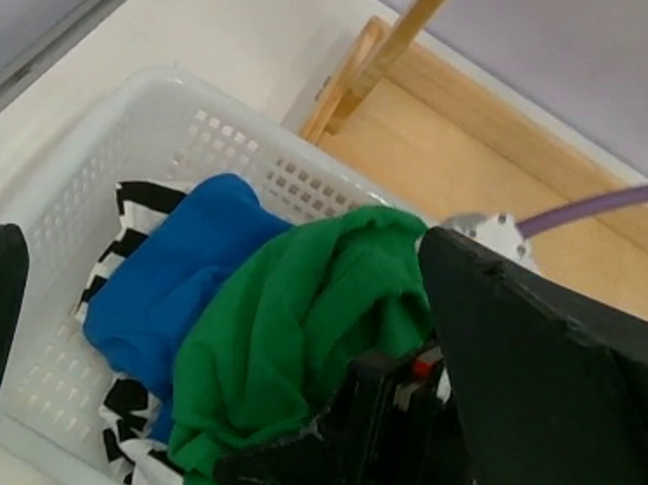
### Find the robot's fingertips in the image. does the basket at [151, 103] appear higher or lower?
Higher.

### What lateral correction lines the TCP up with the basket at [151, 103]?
Left: 6.0 cm.

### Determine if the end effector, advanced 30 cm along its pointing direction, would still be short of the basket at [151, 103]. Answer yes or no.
No.

